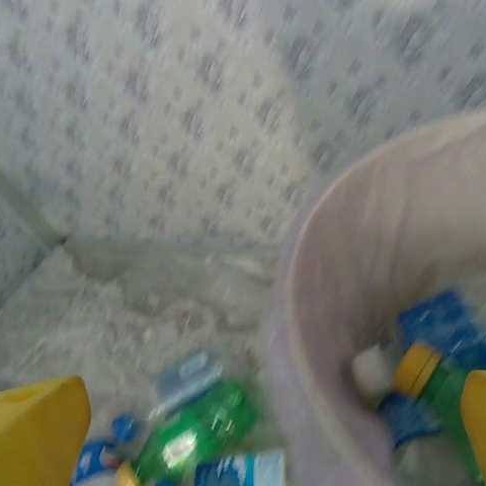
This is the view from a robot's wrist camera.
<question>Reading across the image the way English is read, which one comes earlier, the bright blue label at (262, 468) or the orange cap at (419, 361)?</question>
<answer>The bright blue label.</answer>
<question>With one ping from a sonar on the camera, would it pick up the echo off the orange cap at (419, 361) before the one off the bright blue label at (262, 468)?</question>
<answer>Yes.</answer>
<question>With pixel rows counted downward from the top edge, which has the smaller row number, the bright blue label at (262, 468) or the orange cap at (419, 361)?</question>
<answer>The orange cap.</answer>
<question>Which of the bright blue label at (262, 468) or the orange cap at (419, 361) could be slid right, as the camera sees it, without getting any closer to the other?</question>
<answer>The orange cap.</answer>
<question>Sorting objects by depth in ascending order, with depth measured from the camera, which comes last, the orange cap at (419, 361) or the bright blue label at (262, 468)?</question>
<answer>The bright blue label.</answer>
